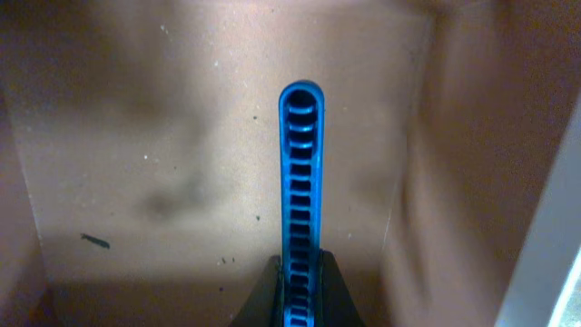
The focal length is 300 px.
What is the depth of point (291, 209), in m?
0.081
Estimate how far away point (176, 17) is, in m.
0.128
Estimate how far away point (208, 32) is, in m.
0.130
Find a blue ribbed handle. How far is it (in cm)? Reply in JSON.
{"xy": [301, 104], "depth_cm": 7.1}
